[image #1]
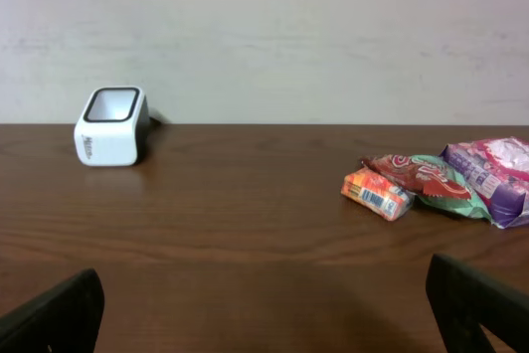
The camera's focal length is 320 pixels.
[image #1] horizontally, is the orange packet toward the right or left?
right
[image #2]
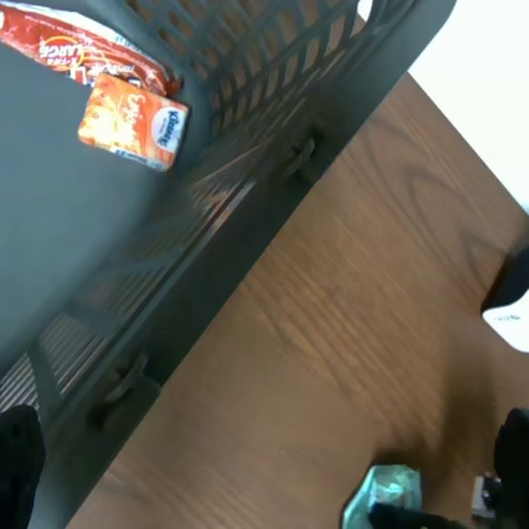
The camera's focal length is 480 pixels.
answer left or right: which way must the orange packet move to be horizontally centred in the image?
right
